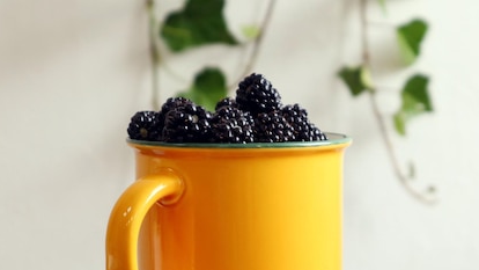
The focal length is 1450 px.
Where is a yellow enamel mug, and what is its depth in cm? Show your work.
Location: (230, 246)
Edges: (108, 262), (339, 230)
Apparent size = sqrt((339 - 108)^2 + (262 - 230)^2) = 233 px
True size ≈ 9.7 cm
Distance from the camera = focal length * true size / apparent size = 1450 * 9.7 / 233 = 60.4 cm
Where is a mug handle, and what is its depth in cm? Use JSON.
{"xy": [129, 252], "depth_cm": 58.0}
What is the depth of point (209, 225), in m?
0.59
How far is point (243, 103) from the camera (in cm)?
61.0
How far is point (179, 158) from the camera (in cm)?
59.2
